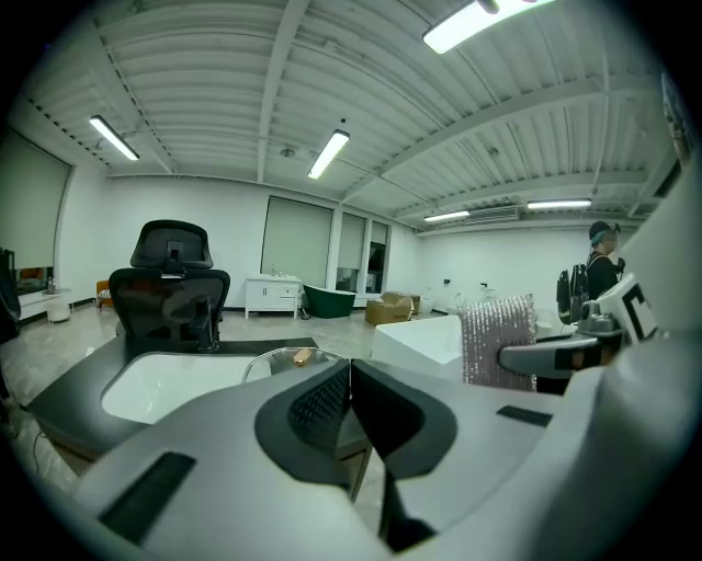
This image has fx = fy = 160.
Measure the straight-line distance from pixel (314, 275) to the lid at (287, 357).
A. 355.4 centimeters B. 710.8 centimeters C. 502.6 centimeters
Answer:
A
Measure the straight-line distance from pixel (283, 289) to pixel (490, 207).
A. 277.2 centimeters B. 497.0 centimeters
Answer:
B
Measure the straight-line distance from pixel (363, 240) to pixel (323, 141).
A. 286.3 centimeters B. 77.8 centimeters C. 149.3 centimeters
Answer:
A
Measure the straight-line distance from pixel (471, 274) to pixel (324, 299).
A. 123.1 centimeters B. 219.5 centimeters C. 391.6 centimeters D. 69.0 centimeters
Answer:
C
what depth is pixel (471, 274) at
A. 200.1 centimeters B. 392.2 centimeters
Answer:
B
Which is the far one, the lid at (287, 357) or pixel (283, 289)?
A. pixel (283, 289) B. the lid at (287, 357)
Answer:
A
